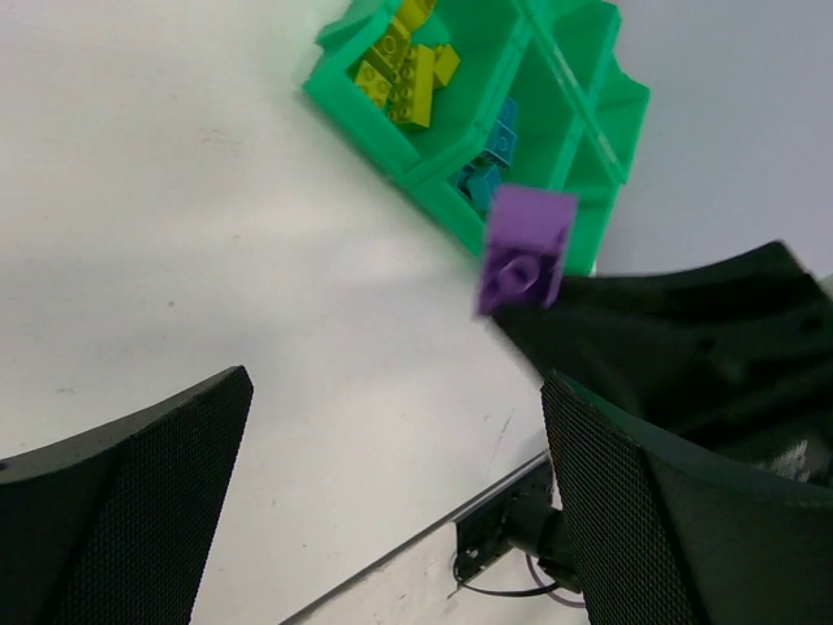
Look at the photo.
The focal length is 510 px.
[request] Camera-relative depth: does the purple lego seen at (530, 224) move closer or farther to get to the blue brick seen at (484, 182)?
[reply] farther
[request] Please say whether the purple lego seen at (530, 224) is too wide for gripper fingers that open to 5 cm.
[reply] no
